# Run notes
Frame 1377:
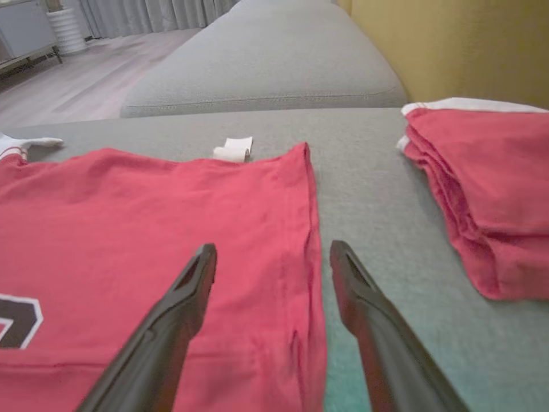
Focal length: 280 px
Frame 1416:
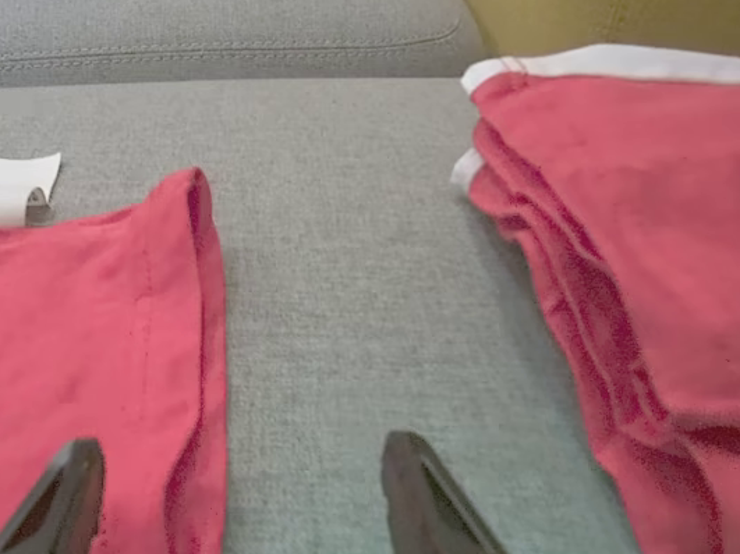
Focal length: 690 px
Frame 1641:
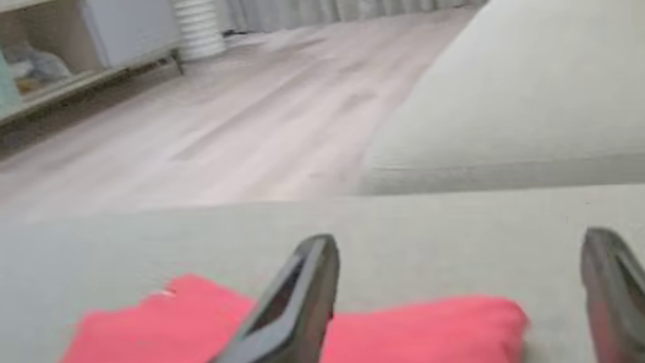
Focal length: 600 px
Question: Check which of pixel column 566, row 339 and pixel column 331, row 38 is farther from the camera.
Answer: pixel column 331, row 38

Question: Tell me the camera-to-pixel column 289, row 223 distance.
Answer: around 0.458m

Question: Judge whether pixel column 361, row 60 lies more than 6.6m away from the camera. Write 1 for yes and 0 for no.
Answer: 0

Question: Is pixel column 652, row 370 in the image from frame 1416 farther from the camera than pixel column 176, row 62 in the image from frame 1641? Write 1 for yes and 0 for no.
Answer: 0

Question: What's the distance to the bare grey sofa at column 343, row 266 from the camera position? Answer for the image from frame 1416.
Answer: around 0.191m

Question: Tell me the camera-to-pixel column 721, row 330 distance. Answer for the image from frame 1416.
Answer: around 0.129m

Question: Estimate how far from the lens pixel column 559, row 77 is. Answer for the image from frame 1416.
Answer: around 0.221m

